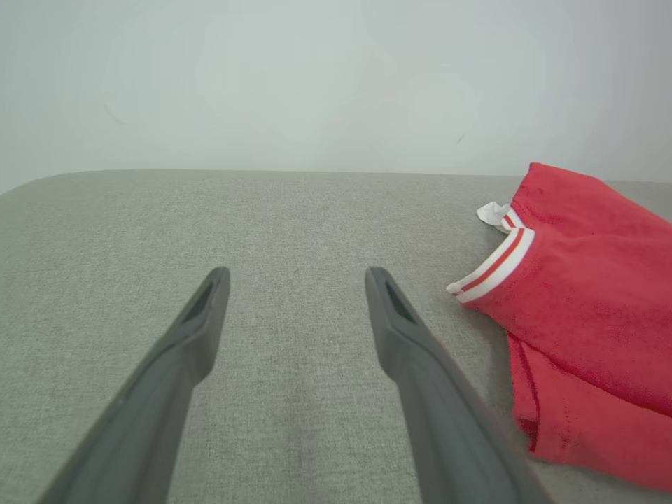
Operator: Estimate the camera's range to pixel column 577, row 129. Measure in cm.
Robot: 63.2 cm
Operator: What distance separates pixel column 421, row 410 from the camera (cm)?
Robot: 7.0 cm
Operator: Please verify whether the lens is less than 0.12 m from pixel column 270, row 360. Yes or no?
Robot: no
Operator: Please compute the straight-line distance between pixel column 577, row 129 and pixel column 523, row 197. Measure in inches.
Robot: 18.2 in
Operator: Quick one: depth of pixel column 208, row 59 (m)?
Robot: 0.446 m
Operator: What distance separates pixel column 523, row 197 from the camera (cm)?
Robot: 29.6 cm
